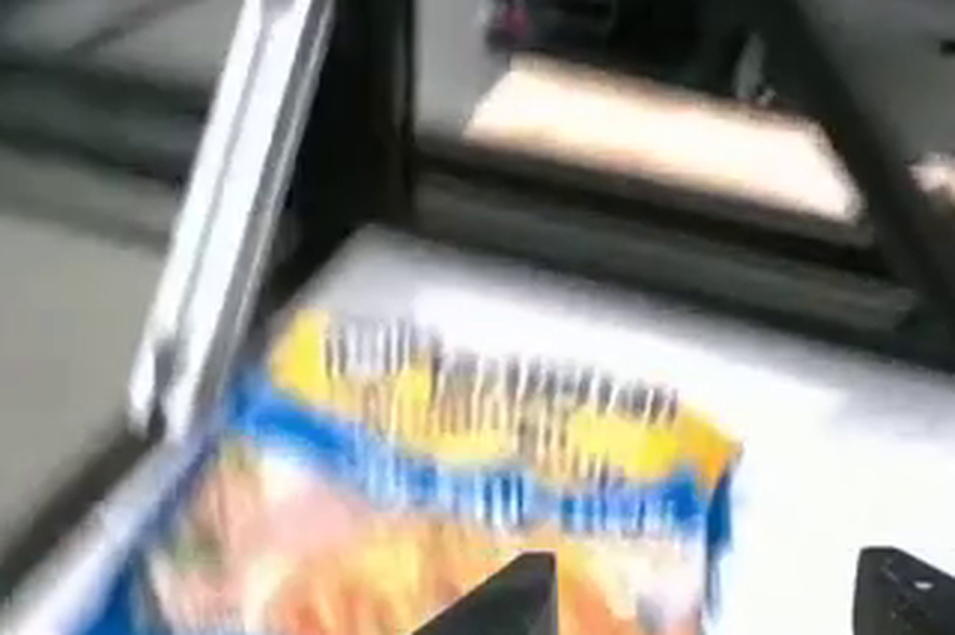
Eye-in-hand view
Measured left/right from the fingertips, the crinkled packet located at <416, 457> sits 5.5 cm left.
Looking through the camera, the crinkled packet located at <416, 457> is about 22.1 cm away.
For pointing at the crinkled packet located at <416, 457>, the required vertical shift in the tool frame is down.
